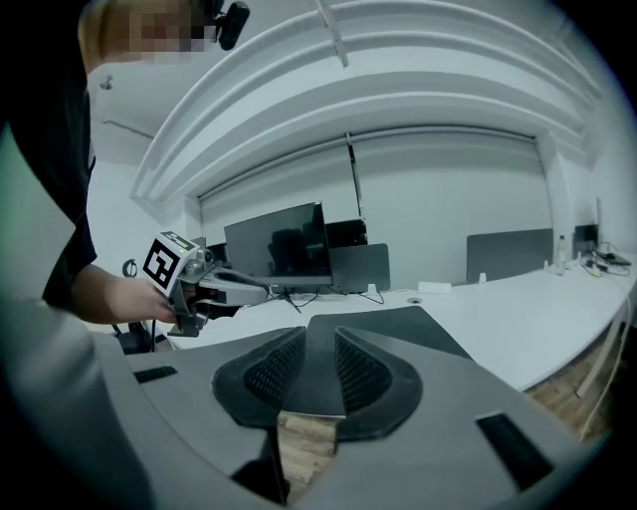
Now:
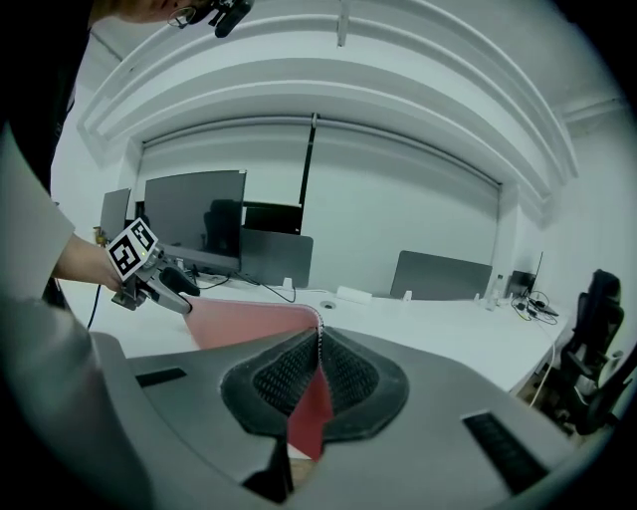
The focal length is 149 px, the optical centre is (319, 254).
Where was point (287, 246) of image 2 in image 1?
[365, 256]
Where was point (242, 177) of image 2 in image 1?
[318, 207]
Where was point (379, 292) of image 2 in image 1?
[457, 280]
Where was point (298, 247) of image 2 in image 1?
[375, 255]
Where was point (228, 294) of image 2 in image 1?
[319, 308]
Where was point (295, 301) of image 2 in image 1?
[384, 302]
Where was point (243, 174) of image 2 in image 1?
[319, 205]
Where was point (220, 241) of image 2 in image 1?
[311, 264]
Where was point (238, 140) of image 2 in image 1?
[288, 176]
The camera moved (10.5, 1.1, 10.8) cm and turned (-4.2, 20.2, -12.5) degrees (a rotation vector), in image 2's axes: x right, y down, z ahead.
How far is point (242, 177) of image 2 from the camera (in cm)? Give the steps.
In image 1: (318, 207)
Lens distortion: too large to triangulate
Depth ≈ 45.2 cm
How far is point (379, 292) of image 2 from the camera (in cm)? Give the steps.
In image 1: (457, 280)
Lens distortion: too large to triangulate
Depth ≈ 97.6 cm
